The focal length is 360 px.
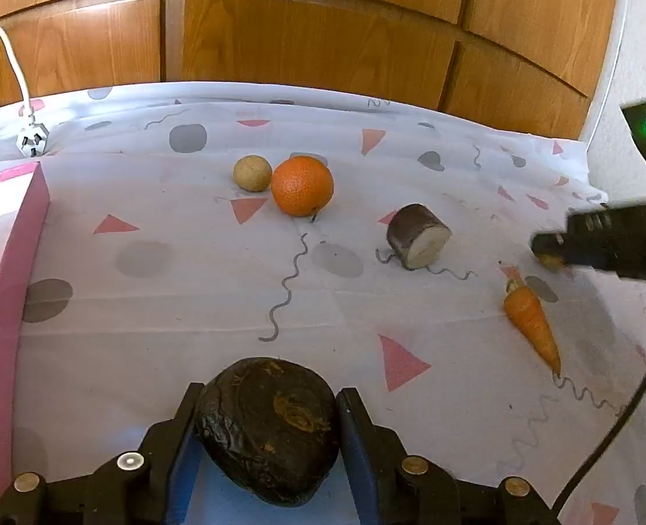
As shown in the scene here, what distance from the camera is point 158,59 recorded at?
0.344m

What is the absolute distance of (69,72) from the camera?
0.308 metres

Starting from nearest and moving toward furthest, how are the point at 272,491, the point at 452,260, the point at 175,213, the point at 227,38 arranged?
the point at 272,491
the point at 175,213
the point at 452,260
the point at 227,38

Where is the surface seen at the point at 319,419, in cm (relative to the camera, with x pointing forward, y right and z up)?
(9.5, 0.0, -4.5)

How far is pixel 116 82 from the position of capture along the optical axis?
1.121 feet

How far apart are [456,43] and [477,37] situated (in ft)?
0.143

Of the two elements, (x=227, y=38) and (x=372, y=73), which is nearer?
(x=227, y=38)

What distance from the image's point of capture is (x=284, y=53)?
388mm

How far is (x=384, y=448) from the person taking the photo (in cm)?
7.9

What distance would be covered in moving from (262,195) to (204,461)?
17.8 cm

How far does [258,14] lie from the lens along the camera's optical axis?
34.7 cm

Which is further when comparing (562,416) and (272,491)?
(562,416)

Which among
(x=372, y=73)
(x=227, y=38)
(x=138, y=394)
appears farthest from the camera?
(x=372, y=73)

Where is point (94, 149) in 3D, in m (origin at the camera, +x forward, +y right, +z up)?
(0.234, -0.179, 0.097)

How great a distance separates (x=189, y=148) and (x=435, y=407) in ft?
0.829

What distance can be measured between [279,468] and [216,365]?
0.058m

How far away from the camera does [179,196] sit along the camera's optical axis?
0.706ft

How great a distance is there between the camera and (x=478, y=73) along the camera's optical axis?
46.0cm

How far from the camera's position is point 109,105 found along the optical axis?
12.68 inches

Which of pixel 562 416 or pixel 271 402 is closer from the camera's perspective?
pixel 271 402

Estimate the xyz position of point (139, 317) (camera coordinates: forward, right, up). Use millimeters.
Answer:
(135, -77, -22)

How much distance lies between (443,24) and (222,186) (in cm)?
41.6

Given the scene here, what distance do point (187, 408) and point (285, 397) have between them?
29 millimetres
